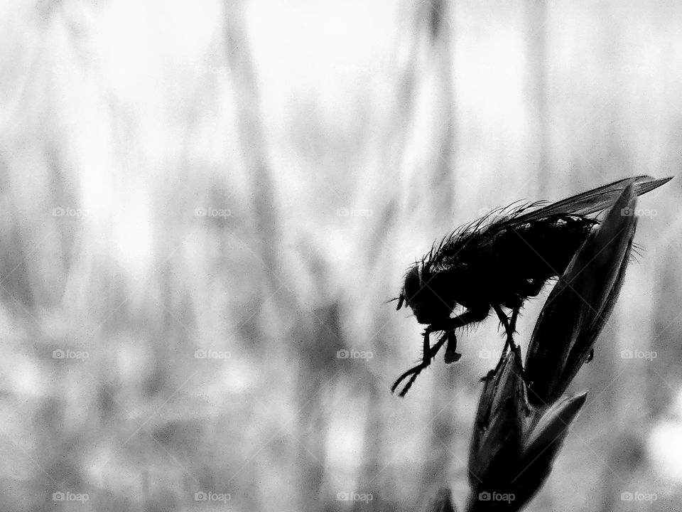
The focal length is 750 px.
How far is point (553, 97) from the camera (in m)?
0.039
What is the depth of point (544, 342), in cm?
2.2
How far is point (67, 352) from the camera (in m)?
0.038
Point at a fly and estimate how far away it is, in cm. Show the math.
Position in the image: (500, 265)
Opposite edges: (391, 389), (670, 178)
Apparent size = √((670 − 391)² + (389 − 178)²) = 350 px
Actual size ≈ 1.3 cm
Distance = focal length × actual size / apparent size = 750 × 1.3 / 350 = 2.8 cm
